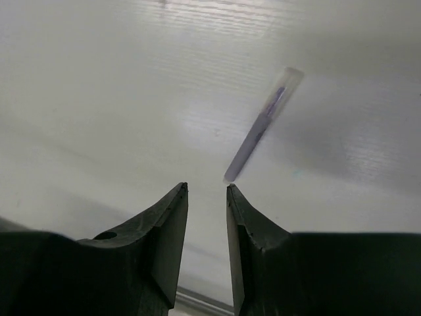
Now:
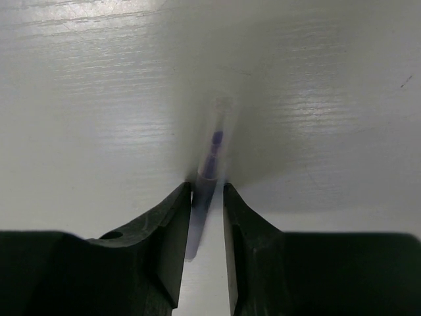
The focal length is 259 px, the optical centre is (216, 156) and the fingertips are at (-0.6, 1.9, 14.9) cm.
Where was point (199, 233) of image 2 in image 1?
[243, 159]
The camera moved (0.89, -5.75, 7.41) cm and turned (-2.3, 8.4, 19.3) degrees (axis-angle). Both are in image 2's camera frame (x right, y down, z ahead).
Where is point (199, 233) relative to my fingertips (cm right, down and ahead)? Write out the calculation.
Match in image 1: (243, 159)
Lens distortion: small
Without the rotation = (243, 159) rotated by (2.3, -8.4, -19.3) degrees = (203, 146)
Shift in y = 146 - 233 = -87 px
Pixels from centre = 146 - 156 = -10 px
Depth = (focal length × move down - pixels from centre × move ahead) / shift = (259 × (-5.75) - (-10) × 7.41) / (-87) = (-1489.25 - (-74.1)) / (-87) = -1415.15 / (-87) = 16.3 cm
Right of the camera = (x - centre x) × depth / focal length = (199 - 216) × 16.3 / 259 = -1.1 cm
Down from the camera = (y - centre y) × depth / focal length = (233 - 156) × 16.3 / 259 = 4.8 cm
From the fingertips = (right, down, depth) - fingertips = (-1.1, 4.8, 16.3) - (-0.6, 1.9, 14.9) = (-0.5, 2.9, 1.4) cm
Between the fingers? no
